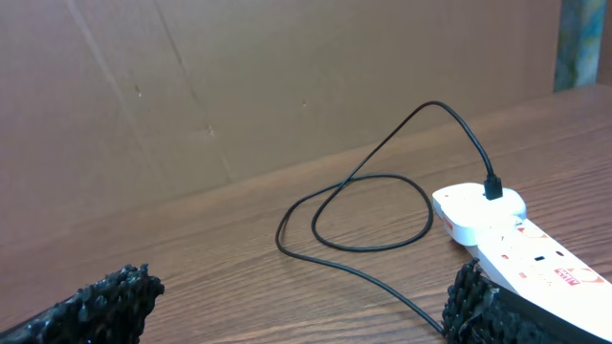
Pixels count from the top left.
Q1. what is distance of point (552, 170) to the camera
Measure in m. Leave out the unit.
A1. 0.399

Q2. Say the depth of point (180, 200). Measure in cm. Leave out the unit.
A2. 65.3

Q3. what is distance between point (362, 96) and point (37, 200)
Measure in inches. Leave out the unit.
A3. 28.2

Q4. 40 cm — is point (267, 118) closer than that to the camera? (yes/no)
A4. No

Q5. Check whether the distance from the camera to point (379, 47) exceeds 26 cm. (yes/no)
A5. Yes

